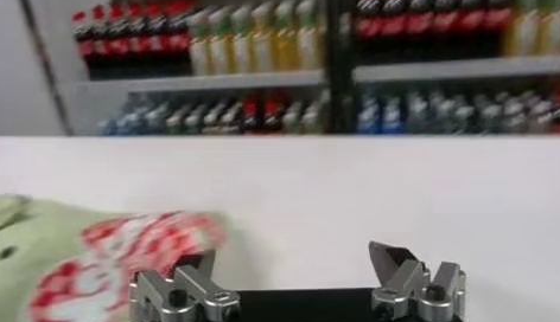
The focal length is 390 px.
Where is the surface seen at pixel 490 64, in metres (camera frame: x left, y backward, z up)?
(-0.608, -1.130, 0.278)

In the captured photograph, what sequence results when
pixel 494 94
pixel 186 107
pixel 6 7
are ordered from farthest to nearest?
1. pixel 6 7
2. pixel 186 107
3. pixel 494 94

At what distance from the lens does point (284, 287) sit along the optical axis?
312 millimetres

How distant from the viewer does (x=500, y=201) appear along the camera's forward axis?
0.39 metres

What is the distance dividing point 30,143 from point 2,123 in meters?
2.10

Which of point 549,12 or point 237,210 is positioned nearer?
point 237,210

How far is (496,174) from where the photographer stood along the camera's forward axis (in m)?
0.43

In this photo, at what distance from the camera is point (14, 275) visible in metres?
0.34

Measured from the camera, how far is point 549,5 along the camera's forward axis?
106.4 centimetres

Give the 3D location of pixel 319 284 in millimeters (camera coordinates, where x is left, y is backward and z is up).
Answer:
(-32, -311, -99)

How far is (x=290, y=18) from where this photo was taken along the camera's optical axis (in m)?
1.23

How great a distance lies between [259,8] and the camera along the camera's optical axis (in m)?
1.26

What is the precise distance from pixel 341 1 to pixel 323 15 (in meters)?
0.06

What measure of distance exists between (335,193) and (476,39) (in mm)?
964

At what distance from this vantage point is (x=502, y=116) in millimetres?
1190

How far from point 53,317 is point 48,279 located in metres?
0.05

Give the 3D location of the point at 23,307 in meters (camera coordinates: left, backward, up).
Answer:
(0.201, -0.305, -0.115)

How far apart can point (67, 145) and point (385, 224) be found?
0.54 m

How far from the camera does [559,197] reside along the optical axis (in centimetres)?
38.5

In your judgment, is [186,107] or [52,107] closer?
[186,107]

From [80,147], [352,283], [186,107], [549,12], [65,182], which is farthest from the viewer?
[186,107]

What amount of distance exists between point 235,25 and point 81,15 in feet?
1.88

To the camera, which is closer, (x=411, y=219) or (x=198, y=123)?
(x=411, y=219)
